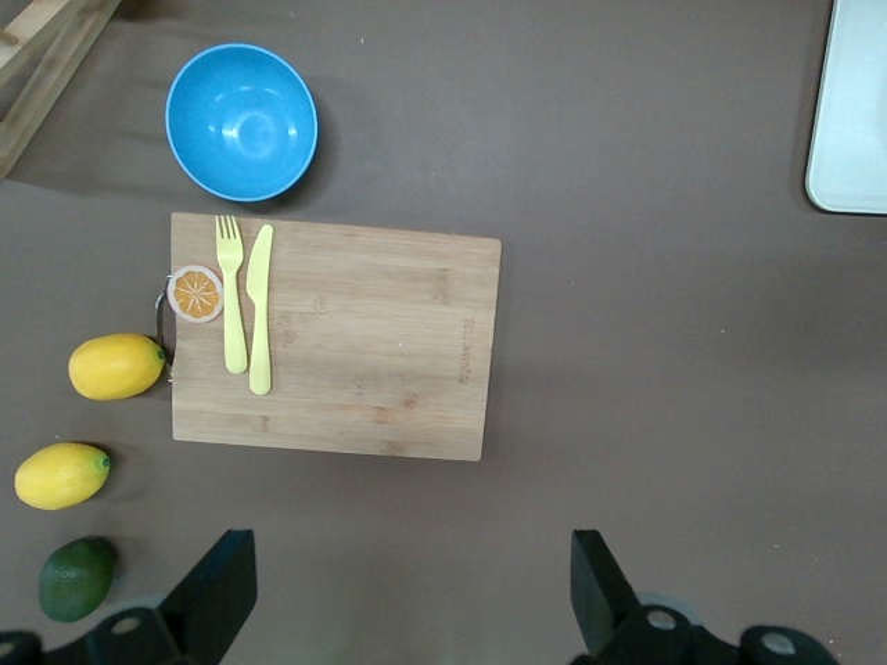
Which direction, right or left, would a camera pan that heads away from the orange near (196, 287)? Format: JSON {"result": "right"}
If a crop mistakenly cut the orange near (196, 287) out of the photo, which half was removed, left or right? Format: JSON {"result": "left"}
